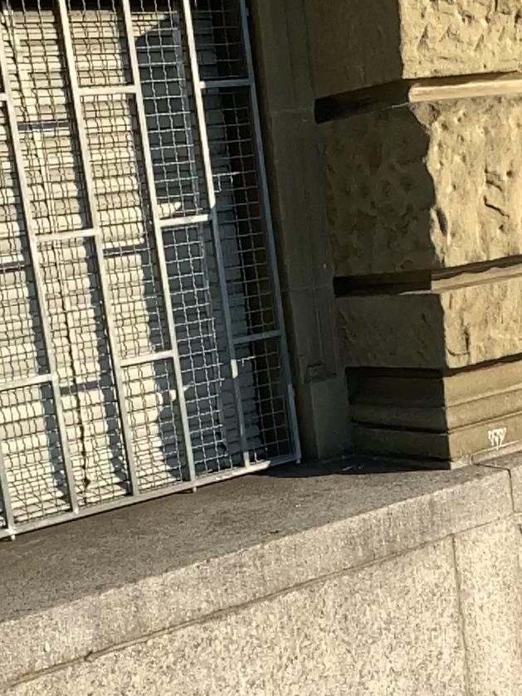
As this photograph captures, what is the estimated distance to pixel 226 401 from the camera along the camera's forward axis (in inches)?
157

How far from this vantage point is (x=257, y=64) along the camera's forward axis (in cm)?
394

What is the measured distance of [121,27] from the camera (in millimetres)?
3719

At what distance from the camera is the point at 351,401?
3.92 m

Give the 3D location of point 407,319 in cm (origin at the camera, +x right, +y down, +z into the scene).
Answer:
(42, -8, 381)

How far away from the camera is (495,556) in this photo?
360cm

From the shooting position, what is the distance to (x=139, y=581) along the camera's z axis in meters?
2.90

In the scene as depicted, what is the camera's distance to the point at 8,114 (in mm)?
3562

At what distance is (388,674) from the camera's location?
335 cm

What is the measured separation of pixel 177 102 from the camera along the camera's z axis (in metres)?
3.85
